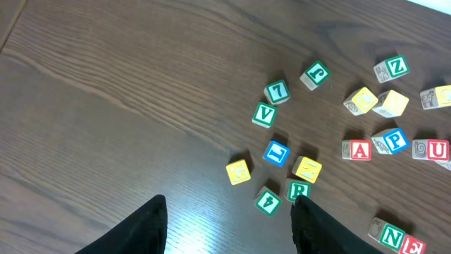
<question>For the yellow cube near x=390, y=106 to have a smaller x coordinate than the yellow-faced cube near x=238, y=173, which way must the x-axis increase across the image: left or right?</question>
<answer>left</answer>
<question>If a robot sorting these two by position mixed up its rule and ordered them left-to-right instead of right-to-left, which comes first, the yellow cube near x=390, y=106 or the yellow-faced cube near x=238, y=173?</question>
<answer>the yellow-faced cube</answer>
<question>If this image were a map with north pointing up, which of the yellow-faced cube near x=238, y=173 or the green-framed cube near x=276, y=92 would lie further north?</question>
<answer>the green-framed cube</answer>
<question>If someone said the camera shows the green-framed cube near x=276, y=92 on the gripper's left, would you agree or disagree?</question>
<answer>disagree</answer>
